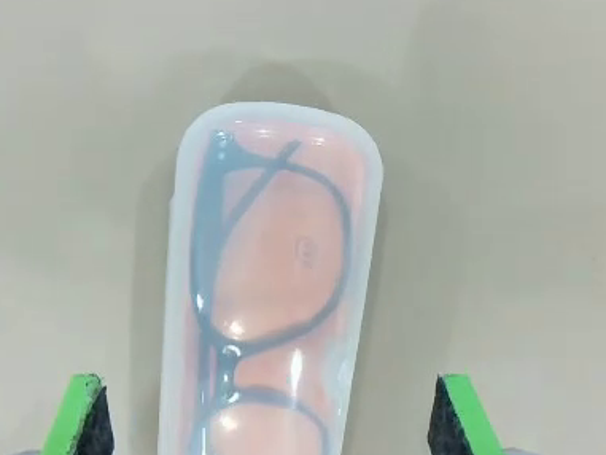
Input: Checking: how far is the pink case at (272,328) from my camera right now?
[A] 68 cm
[B] 37 cm
[C] 20 cm
Output: C
Input: From where this photo was taken, how far away is point (148,291)?
[A] 10 cm
[B] 14 cm
[C] 19 cm
Output: C
Input: What distance separates point (450,155) from the camera?
[A] 19 cm
[B] 34 cm
[C] 60 cm
Output: A
Input: What is the depth value of point (151,207)?
[A] 19 cm
[B] 13 cm
Output: A
Input: Depth to point (554,223), please.
[A] 20 cm
[B] 9 cm
[C] 5 cm
Output: A
Input: For this image, determine the depth of point (51,269).
[A] 53 cm
[B] 89 cm
[C] 19 cm
[D] 32 cm
Output: C
Input: Give me the depth of point (468,423).
[A] 41 cm
[B] 22 cm
[C] 77 cm
[D] 11 cm
Output: D
Input: Please report the distance between the lens and point (19,236).
[A] 19 cm
[B] 7 cm
[C] 11 cm
[D] 4 cm
Output: A
